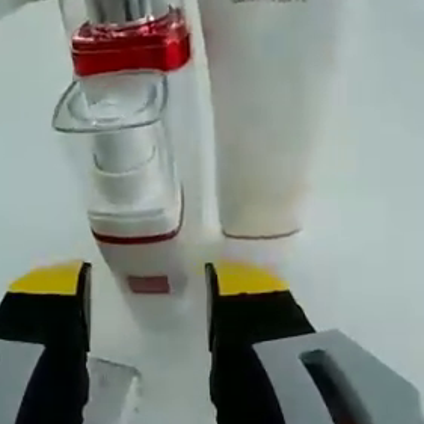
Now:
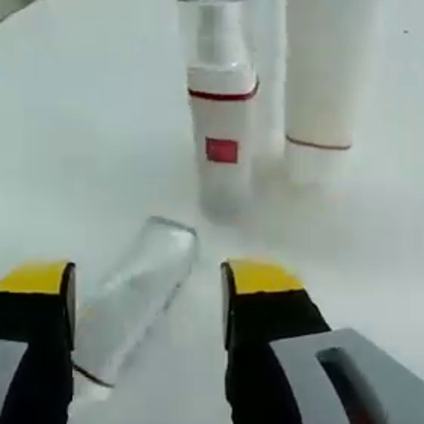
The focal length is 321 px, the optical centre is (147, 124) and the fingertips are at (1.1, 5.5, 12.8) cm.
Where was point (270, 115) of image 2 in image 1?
[201, 202]
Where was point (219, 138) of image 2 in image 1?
[143, 275]
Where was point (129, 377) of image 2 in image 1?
out of view
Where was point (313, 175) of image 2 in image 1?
[262, 258]
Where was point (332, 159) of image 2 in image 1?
[284, 242]
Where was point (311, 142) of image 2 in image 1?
[257, 235]
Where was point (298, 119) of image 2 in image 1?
[237, 218]
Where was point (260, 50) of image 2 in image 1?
[179, 149]
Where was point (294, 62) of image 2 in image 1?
[228, 154]
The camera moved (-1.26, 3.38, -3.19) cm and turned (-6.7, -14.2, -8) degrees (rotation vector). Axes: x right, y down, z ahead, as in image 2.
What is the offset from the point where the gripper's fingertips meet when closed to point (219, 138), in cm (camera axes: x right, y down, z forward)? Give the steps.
Match in image 1: (143, 275)
Lens distortion: too large to triangulate
Estimated depth: about 13.4 cm
Right of the camera = (x - centre x) * depth / focal length = (219 - 147) * 13.4 / 321 = 3.0 cm
Down from the camera = (y - centre y) * depth / focal length = (138 - 124) * 13.4 / 321 = 0.6 cm
Offset = (right, down, depth) - fingertips = (3.0, 0.6, 13.4) - (1.1, 5.5, 12.8) = (1.9, -4.9, 0.6) cm
If I closed now, would that point be between the fingertips? no
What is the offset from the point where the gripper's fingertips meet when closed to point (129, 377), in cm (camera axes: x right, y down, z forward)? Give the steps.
Match in image 1: out of view, so can't triangulate
Estimated depth: about 10.8 cm
Right of the camera: about -0.8 cm
Down from the camera: about 11.2 cm
Offset = (right, down, depth) - fingertips = (-0.8, 11.2, 10.8) - (1.1, 5.5, 12.8) = (-1.9, 5.7, -2.0) cm
If I closed now, would that point be between the fingertips? no
